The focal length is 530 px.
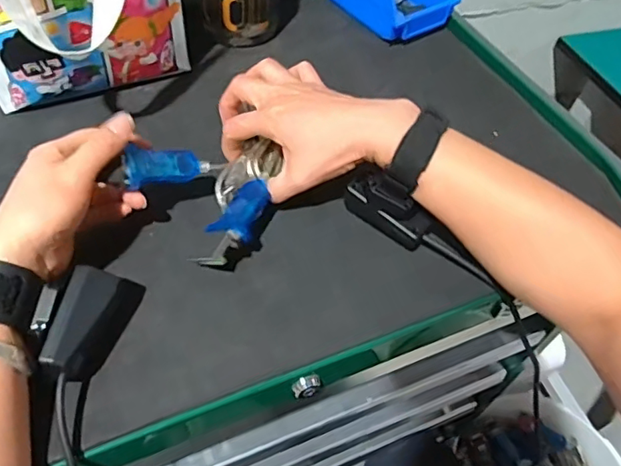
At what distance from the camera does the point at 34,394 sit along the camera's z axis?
0.321 meters

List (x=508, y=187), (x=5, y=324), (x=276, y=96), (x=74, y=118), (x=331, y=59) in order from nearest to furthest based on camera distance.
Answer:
(x=5, y=324) → (x=508, y=187) → (x=276, y=96) → (x=74, y=118) → (x=331, y=59)

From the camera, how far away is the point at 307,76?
0.462 meters

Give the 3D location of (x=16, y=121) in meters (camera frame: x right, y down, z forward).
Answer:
(-0.281, -0.106, 0.498)

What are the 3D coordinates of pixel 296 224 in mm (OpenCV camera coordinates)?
(-12, -7, 445)

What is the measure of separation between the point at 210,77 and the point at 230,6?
78 millimetres

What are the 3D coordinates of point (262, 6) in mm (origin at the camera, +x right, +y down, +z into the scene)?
(-52, -246, 578)

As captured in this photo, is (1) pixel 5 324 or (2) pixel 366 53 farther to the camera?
(2) pixel 366 53

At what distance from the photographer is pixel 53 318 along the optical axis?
12.76 inches

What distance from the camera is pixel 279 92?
0.431m

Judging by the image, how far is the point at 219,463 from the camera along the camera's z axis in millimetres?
473

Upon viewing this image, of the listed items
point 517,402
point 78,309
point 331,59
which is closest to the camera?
point 78,309

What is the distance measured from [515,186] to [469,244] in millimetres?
54

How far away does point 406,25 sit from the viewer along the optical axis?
2.007 feet

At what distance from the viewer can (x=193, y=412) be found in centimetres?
35.4

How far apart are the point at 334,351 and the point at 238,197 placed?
139 mm

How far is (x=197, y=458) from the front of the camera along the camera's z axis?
47.3cm

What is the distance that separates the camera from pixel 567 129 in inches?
21.17

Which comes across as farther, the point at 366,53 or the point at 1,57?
the point at 366,53

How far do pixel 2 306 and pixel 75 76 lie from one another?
272mm

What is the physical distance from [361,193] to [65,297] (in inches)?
8.96

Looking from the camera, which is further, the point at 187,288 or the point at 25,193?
the point at 187,288

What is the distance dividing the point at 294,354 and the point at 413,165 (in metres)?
0.159
